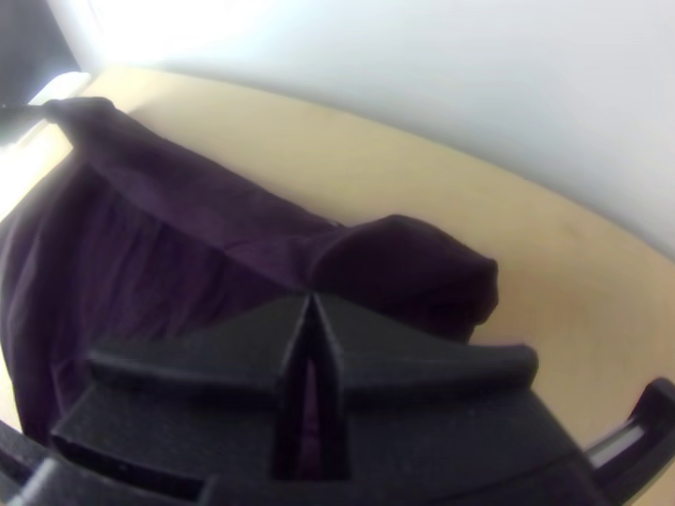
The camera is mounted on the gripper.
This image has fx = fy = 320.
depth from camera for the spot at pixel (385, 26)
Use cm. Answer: ~31.8 cm
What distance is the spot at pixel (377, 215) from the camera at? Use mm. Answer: ~282 mm
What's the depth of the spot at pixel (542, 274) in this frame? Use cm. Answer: ~24.5 cm
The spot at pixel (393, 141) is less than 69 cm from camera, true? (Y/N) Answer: Y
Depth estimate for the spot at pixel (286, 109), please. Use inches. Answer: ~14.3 in
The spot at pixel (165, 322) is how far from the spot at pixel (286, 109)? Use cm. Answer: ~28.1 cm
